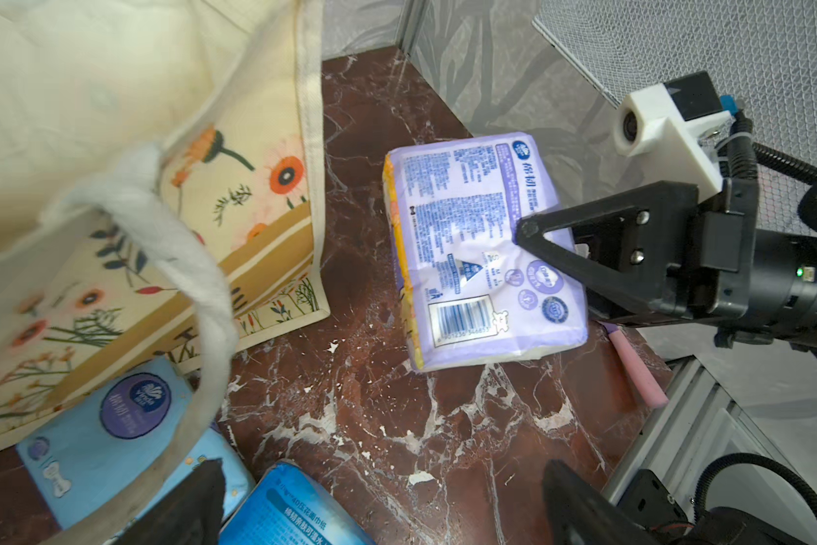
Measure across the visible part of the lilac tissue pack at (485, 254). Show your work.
True size ≈ 13.6 cm
Edges: (469, 138), (501, 361)
Size in pixels = √((501 - 469)² + (361 - 138)²) = 225 px
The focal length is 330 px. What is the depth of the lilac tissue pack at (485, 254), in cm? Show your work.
Depth = focal length × true size / size in pixels = 330 × 13.6 / 225 = 19.9 cm
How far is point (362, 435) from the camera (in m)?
0.346
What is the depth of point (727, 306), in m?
0.154
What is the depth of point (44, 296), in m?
0.123
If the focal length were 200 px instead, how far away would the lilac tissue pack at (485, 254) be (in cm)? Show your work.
Depth = focal length × true size / size in pixels = 200 × 13.6 / 225 = 12.1 cm
